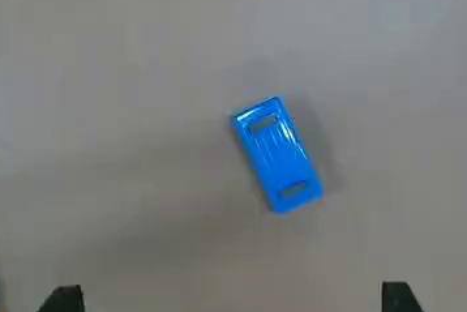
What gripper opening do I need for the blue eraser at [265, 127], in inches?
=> 2.0
